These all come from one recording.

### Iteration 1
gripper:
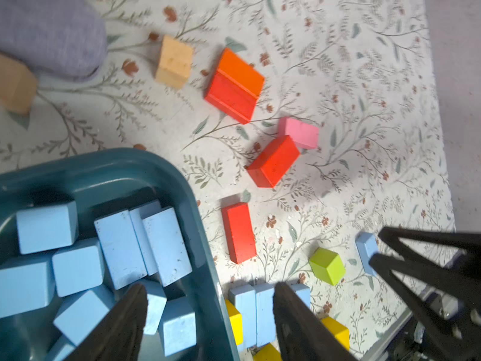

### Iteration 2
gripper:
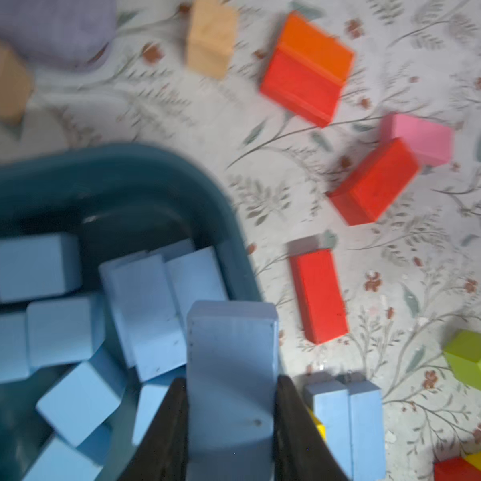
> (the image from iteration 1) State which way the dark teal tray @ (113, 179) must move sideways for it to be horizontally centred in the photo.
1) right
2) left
1
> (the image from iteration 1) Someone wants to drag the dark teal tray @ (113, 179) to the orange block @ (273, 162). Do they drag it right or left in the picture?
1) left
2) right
2
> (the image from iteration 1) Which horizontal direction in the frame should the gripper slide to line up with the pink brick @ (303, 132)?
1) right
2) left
1
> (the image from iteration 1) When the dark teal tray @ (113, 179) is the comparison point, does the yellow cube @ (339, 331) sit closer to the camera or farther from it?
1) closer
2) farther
2
